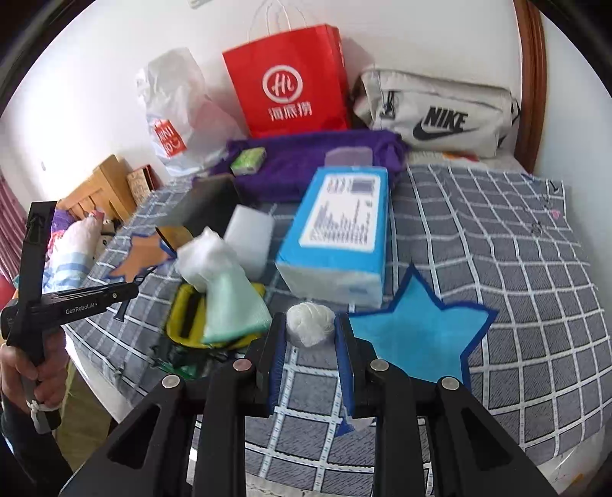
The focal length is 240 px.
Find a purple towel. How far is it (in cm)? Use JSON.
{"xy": [294, 158], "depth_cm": 44.1}
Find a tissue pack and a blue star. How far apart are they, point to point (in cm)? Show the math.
Tissue pack: pixel (330, 256), depth: about 18.9 cm
Blue star: pixel (428, 337), depth: about 17.6 cm
Gap across the image: about 10.9 cm
Depth gap = 18.9 - 17.6 = 1.3 cm
Straight-line distance = sqrt(gap across the image^2 + depth gap^2) = sqrt(10.9^2 + 1.3^2) = 11.0 cm
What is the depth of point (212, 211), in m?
0.298
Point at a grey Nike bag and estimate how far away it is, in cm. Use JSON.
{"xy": [434, 114], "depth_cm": 33.6}
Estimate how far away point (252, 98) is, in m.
0.413
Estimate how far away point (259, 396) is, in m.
0.064
